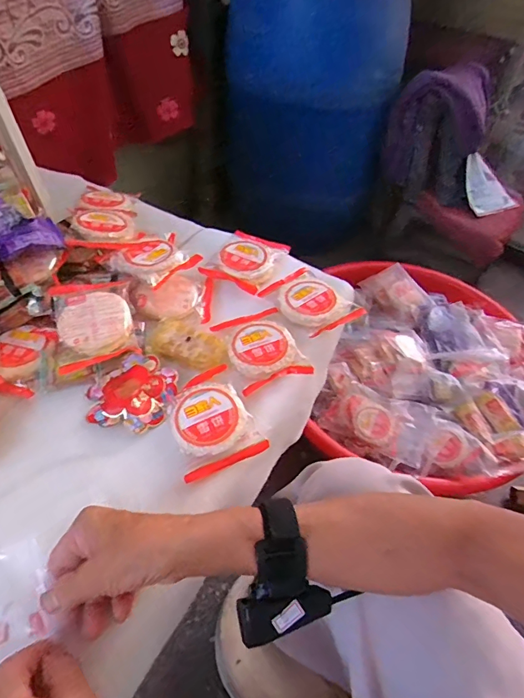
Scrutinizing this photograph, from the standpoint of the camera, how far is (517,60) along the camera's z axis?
1128mm

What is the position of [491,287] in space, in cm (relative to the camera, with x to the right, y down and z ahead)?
(70.5, -19.0, 132.3)

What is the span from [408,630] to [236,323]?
0.356 metres

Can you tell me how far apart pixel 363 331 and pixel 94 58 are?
31.17 inches

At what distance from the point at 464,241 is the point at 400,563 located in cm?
106.4

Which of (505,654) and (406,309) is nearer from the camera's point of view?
(505,654)

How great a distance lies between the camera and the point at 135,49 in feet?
3.056

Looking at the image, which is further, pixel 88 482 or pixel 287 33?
pixel 287 33

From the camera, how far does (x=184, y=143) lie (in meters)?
1.349

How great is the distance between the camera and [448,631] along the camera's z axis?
35.6 centimetres

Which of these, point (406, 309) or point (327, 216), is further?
point (327, 216)

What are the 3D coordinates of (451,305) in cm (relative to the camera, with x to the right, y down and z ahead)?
(44.1, -10.1, 100.3)

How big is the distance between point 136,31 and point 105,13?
71 mm

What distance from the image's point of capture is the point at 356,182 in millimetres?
1325

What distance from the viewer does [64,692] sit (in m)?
0.277

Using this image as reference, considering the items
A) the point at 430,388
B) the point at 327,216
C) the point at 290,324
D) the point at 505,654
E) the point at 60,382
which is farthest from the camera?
the point at 327,216

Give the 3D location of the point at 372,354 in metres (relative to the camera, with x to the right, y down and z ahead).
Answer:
(0.234, 0.012, 0.915)

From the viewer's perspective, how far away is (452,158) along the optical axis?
1.053 metres

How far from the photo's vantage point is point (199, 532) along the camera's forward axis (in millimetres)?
304

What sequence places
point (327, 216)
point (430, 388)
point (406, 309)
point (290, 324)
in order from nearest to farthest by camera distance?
point (290, 324) → point (430, 388) → point (406, 309) → point (327, 216)

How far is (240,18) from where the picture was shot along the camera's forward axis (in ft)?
3.542

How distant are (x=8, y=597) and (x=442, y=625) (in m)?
0.359

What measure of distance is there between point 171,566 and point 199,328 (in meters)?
0.291
